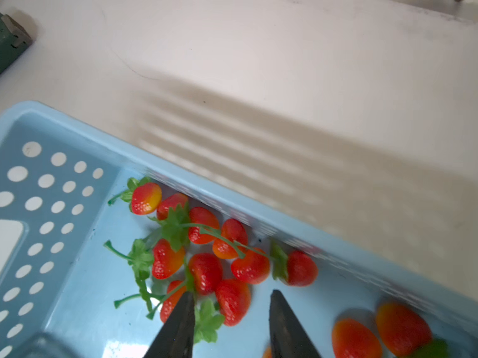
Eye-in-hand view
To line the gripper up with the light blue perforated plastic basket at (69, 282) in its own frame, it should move 127 mm to the left and 54 mm down.
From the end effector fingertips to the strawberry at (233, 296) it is 50 mm.
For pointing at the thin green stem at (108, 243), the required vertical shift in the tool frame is down.
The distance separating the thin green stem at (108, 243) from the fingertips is 120 mm.
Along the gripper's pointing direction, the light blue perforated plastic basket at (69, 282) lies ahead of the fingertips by 57 mm.
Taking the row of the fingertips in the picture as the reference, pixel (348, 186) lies above it.
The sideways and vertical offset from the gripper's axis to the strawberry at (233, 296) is 6 mm to the right and 37 mm down.
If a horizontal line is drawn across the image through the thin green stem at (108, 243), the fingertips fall below it.
